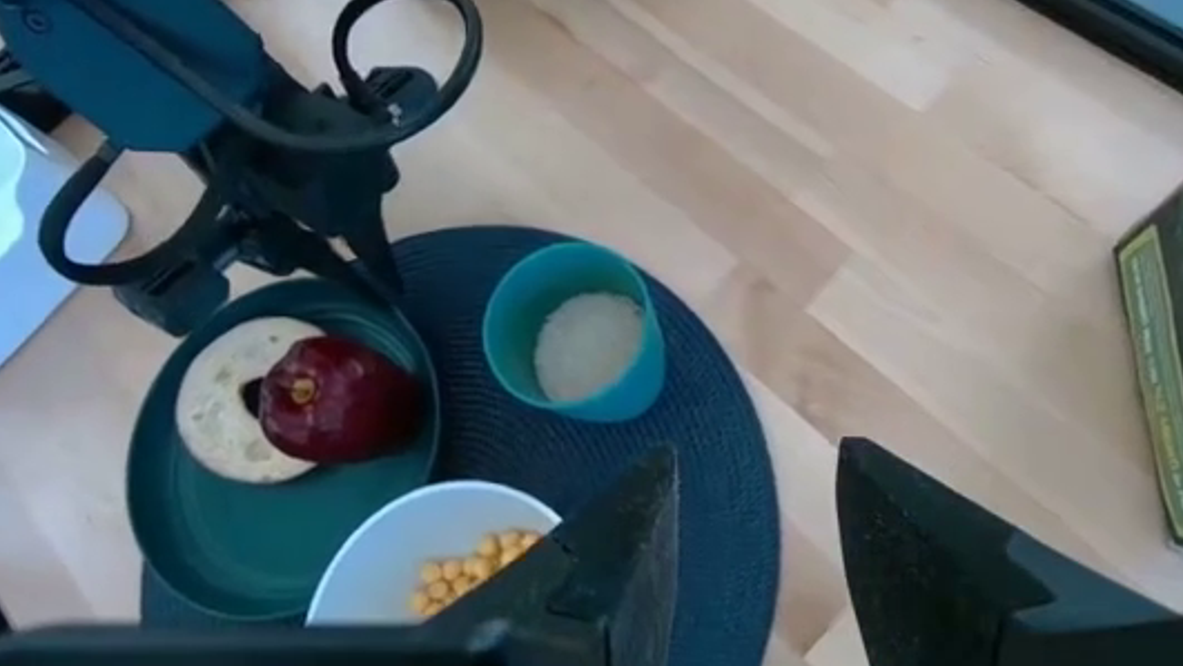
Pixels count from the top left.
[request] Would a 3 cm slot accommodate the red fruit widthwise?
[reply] No
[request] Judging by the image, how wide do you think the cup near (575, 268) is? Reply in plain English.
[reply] 8.2 cm, roughly.
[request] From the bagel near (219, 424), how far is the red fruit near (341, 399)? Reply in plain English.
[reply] About 12.8 cm, straight-line.
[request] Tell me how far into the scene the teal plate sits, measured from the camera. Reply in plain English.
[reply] The depth is 43.4 cm.
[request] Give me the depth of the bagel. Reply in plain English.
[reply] Estimated at 44.2 cm.
